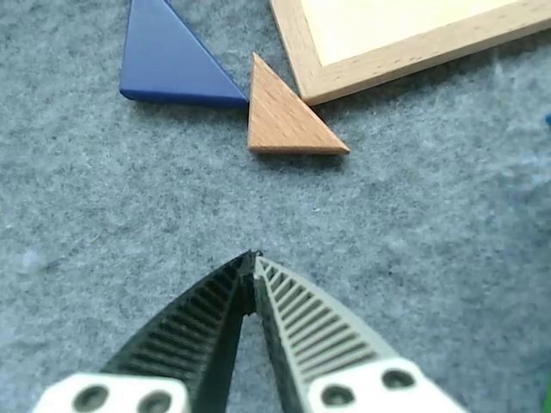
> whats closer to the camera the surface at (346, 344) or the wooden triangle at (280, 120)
Should be the surface at (346, 344).
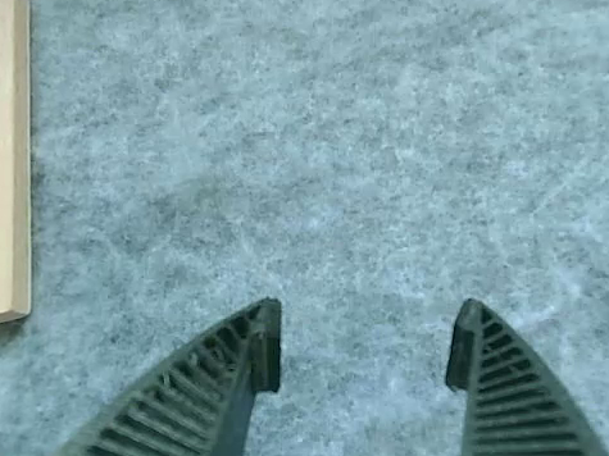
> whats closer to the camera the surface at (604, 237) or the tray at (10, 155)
Should be the surface at (604, 237).
